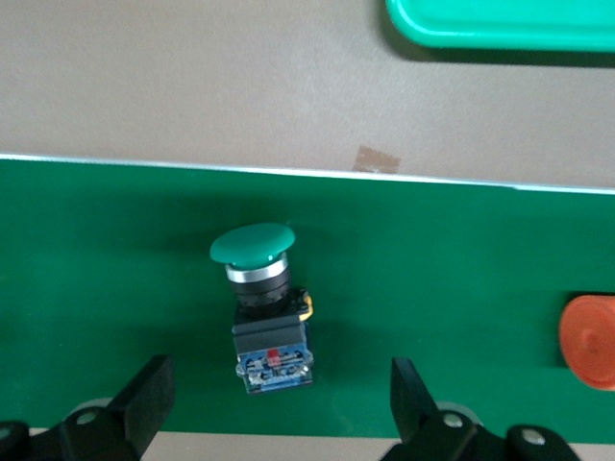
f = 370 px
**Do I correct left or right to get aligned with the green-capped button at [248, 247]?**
Left, judging by the image.

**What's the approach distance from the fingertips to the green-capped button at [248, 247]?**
Looks like 16 millimetres.

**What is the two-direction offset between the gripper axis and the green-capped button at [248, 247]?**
You'd move 18 millimetres to the left and 51 millimetres up.

